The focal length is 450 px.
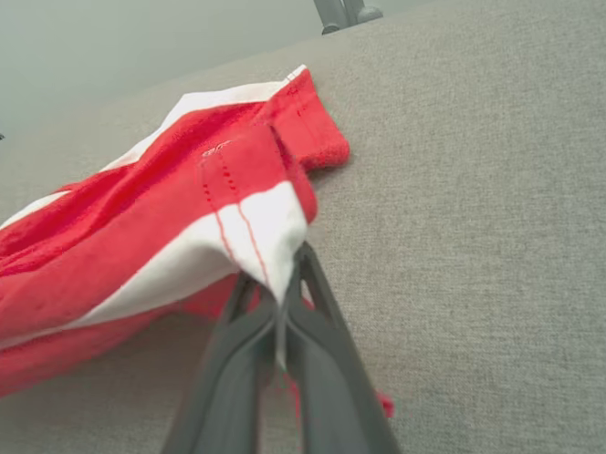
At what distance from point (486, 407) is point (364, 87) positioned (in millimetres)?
227

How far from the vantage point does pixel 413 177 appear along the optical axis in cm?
25.4

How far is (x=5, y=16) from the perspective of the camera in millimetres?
806

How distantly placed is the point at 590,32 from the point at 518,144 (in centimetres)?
10.2

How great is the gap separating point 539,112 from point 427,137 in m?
0.059

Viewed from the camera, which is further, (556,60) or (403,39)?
(403,39)

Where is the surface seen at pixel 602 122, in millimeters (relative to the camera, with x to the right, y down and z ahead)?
(149, -52, 232)

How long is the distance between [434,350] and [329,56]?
0.271 meters

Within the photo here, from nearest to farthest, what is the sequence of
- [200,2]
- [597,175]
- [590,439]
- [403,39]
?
1. [590,439]
2. [597,175]
3. [403,39]
4. [200,2]

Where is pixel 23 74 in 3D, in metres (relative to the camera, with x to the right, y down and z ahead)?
(-0.611, -0.335, 0.919)

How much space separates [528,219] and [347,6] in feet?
1.892

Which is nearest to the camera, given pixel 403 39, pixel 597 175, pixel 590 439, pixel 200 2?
pixel 590 439

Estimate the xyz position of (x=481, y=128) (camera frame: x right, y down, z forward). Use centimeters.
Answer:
(9.9, -5.5, 25.9)

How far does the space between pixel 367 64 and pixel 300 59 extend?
0.247 feet

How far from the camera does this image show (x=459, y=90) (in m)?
0.285

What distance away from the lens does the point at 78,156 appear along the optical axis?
0.447 m

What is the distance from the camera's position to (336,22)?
70.1 cm

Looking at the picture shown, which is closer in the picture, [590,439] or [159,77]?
[590,439]

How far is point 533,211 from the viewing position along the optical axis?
0.217m

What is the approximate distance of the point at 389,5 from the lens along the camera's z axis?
2.214 feet

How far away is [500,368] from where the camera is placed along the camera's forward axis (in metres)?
0.182

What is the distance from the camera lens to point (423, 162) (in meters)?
0.258

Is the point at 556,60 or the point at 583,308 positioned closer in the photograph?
the point at 583,308
